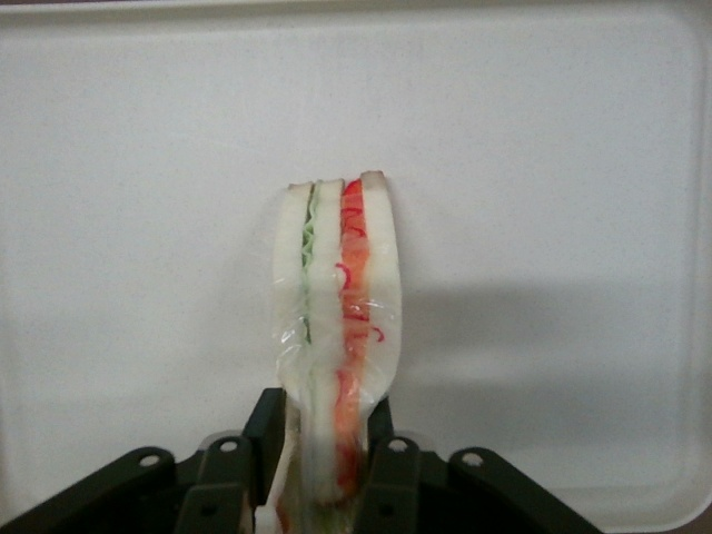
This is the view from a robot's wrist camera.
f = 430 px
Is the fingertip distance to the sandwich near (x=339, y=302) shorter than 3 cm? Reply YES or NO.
NO
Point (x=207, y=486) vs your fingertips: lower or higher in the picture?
lower
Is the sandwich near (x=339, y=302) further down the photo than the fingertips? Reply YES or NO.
NO
